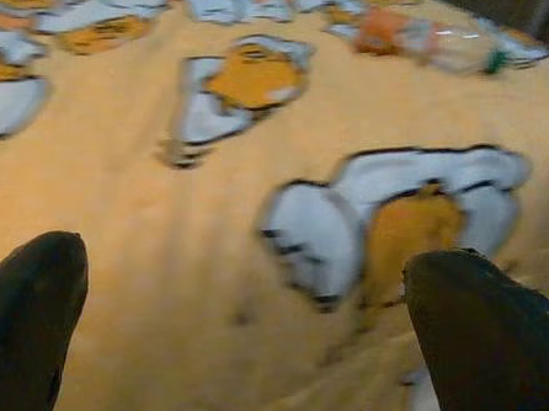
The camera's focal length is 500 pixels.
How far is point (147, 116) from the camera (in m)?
0.45
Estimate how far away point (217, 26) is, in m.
0.66
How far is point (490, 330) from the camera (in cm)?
7.5
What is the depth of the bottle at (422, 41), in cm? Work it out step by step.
True span ≈ 18.0 cm
Opposite edges: (359, 27), (506, 60)
Span in pixels = √((506 - 359)² + (60 - 27)²) = 151 px
Distance from the camera = focal length × true span / span in pixels = 500 × 18.0 / 151 = 59.6 cm
